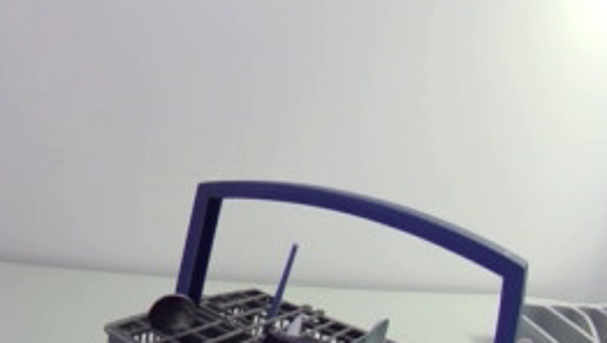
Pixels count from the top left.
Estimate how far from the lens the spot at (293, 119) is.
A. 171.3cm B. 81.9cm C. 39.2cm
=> B
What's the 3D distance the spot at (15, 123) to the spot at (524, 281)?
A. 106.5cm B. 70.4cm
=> B
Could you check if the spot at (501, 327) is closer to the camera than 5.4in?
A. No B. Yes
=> A
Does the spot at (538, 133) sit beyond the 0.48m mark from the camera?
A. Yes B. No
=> A
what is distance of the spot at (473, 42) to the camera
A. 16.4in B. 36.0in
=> B
